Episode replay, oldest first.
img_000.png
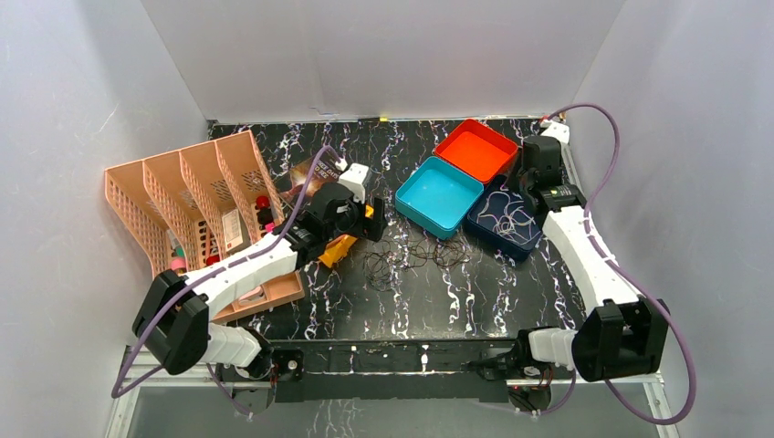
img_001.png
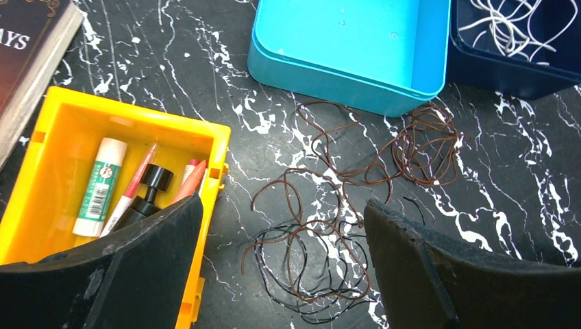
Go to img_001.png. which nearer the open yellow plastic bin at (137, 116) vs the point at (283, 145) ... The open yellow plastic bin at (137, 116).
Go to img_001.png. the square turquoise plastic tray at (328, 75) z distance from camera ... 26.5cm.
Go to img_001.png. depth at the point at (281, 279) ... 27.7cm.
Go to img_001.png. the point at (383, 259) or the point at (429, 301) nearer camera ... The point at (429, 301).
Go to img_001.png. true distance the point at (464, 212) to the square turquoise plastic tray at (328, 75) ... 21.8cm.
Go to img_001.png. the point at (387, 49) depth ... 33.4cm.
